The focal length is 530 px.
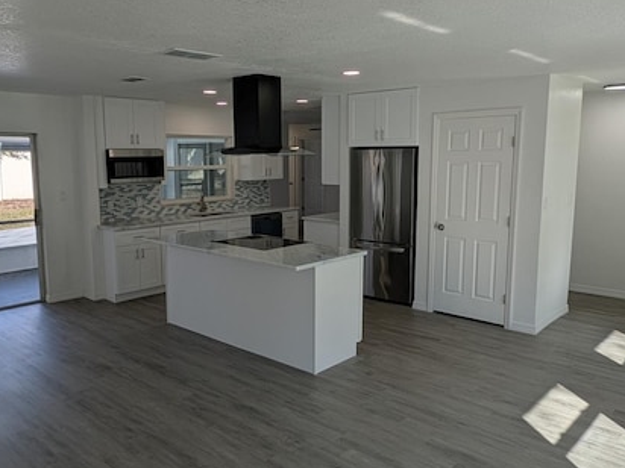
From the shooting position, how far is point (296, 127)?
9531 mm

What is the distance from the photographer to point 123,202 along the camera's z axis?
6.63m

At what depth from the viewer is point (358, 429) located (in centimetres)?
328

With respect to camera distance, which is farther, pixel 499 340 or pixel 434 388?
pixel 499 340

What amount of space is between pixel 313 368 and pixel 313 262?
0.84 meters

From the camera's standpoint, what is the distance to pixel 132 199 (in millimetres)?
6729

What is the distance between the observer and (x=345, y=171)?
6.20 m

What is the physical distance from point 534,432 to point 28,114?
568 centimetres

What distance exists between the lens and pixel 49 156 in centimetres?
593

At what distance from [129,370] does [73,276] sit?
263cm

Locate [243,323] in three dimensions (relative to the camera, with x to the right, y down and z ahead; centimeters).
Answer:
(-60, 77, 456)

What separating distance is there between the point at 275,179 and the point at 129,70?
184 inches

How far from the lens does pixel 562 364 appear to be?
4371 millimetres

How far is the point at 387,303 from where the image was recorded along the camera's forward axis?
6081 millimetres

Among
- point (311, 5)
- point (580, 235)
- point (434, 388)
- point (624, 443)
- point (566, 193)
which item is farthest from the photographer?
point (580, 235)

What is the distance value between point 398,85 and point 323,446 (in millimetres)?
3749

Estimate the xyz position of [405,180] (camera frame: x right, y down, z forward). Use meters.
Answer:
(0.99, -0.57, 5.79)

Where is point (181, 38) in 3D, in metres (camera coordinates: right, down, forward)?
(-0.79, -1.17, 3.14)

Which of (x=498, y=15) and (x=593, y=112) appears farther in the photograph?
(x=593, y=112)

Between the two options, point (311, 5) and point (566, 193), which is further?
point (566, 193)

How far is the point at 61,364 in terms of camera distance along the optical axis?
419 centimetres

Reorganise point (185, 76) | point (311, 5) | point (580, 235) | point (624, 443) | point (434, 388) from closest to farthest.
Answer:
point (311, 5) → point (624, 443) → point (434, 388) → point (185, 76) → point (580, 235)

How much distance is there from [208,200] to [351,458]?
5.36m
